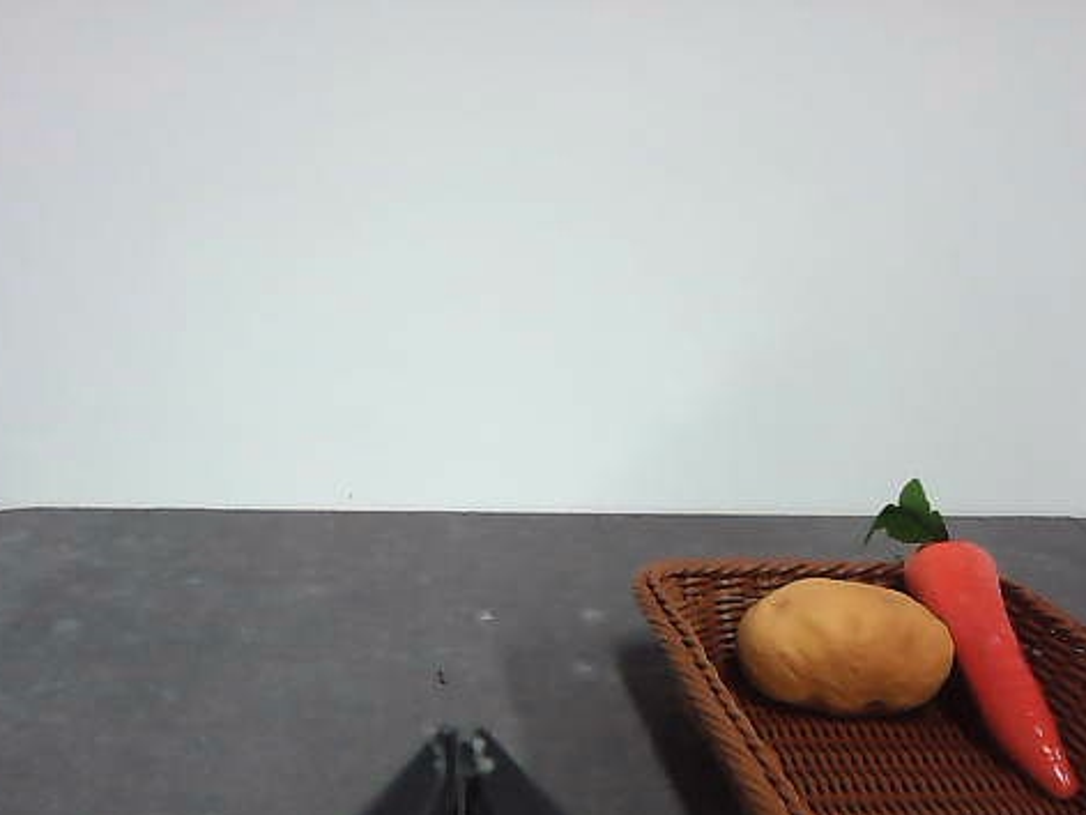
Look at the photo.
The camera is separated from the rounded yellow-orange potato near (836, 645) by 46cm.
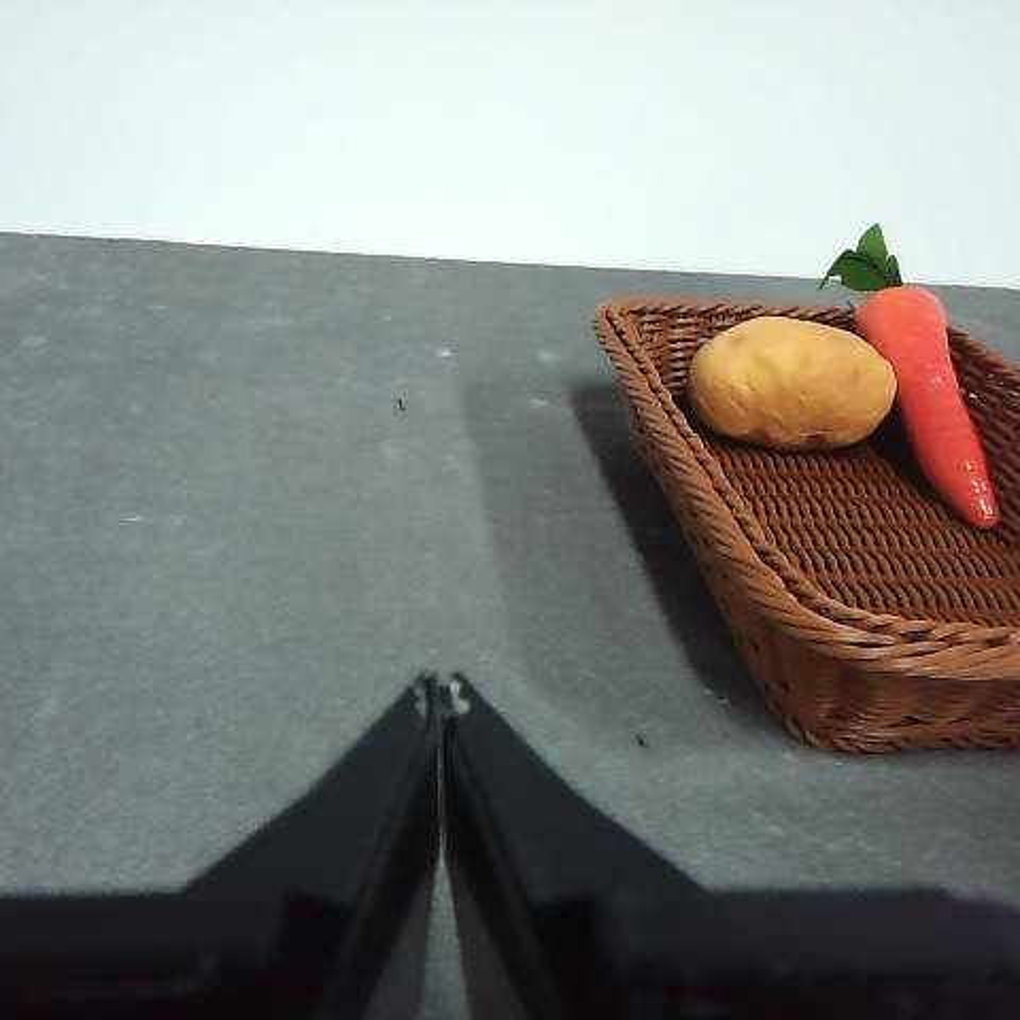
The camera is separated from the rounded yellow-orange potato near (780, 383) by 44cm.
